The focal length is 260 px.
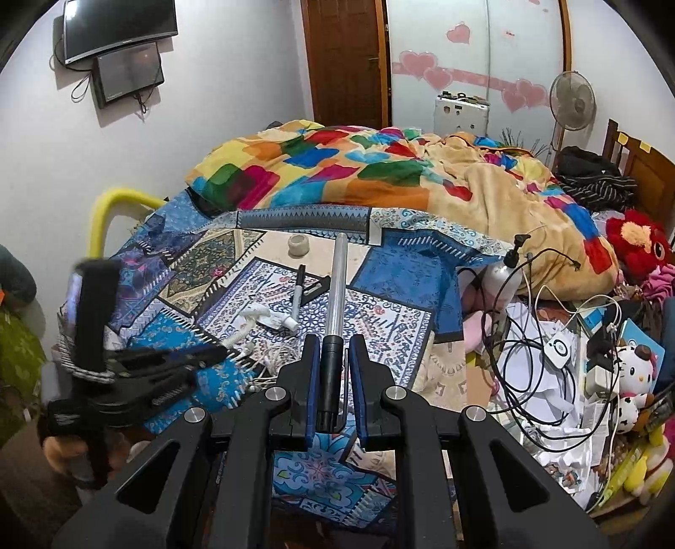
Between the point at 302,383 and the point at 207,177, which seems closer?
the point at 302,383

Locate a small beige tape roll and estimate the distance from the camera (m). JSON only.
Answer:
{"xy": [298, 245], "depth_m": 0.437}

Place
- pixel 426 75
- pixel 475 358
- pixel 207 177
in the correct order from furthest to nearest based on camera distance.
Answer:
pixel 426 75 → pixel 207 177 → pixel 475 358

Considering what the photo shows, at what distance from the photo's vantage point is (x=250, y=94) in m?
1.60

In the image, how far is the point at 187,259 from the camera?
493 mm

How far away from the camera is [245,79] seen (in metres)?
1.48

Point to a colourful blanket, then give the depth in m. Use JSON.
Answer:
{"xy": [359, 168], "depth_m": 0.589}

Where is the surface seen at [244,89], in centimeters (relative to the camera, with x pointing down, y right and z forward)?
(-144.1, -64.1, 151.6)

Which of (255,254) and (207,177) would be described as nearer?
(255,254)

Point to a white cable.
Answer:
(240, 333)

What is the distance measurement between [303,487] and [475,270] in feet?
1.36

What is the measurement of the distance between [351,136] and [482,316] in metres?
0.81

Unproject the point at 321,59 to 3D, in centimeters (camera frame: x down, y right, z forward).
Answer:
(-222.2, -8.2, 194.4)

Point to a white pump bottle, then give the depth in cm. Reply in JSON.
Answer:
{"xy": [501, 275], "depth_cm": 35.4}

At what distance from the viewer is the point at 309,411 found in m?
0.07

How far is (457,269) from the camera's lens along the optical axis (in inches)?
14.34

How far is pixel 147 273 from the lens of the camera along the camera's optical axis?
1.463 feet

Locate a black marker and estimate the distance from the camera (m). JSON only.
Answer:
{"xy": [297, 291], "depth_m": 0.376}

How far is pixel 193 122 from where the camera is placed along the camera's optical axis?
121.8cm

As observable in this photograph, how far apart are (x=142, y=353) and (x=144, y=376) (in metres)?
0.07

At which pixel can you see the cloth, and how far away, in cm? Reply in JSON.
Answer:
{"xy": [379, 320], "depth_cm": 34.1}

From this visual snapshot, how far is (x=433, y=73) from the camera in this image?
4.363 ft

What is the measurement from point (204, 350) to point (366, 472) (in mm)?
208
